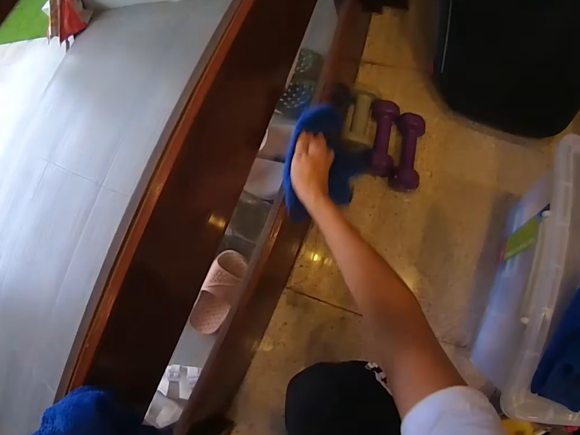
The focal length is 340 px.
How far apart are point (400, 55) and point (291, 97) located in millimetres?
330

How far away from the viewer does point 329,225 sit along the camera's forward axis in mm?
458

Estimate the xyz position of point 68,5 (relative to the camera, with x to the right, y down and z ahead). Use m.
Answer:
(-1.126, -1.109, 1.255)

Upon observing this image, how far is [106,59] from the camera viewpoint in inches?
48.24

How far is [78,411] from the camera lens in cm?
19.9

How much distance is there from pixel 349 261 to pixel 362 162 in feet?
1.13

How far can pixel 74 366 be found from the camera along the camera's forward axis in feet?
0.78

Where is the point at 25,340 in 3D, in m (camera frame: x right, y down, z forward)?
(-1.015, 0.540, 1.003)

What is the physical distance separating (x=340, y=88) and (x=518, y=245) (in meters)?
0.49

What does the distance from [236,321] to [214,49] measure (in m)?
0.43

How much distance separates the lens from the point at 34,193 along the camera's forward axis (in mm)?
1182

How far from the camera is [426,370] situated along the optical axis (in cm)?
28.7

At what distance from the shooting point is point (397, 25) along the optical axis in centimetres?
82.6

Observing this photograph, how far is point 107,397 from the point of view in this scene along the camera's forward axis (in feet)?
0.76

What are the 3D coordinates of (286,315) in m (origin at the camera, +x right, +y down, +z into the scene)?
(-0.003, 0.212, 0.722)

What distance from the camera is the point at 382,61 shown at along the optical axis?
2.632 feet
